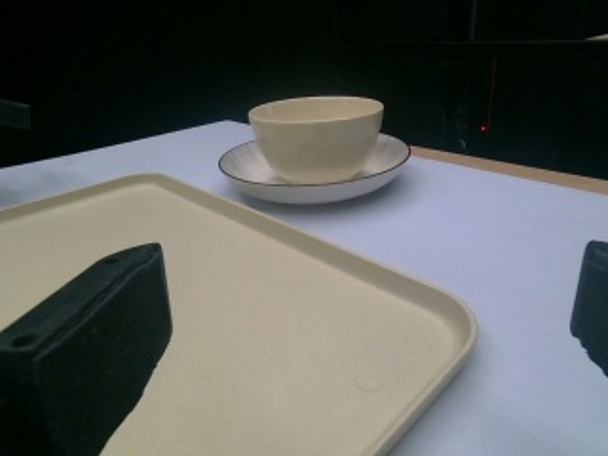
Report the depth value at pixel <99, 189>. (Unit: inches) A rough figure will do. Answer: 16 inches
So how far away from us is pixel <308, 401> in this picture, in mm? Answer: 170 millimetres
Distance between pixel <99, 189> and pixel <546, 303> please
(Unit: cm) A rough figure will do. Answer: 39 centimetres
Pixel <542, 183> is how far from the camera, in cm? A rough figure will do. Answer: 36 centimetres
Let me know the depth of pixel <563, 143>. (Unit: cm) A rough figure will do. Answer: 128 centimetres
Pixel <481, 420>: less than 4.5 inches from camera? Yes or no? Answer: no
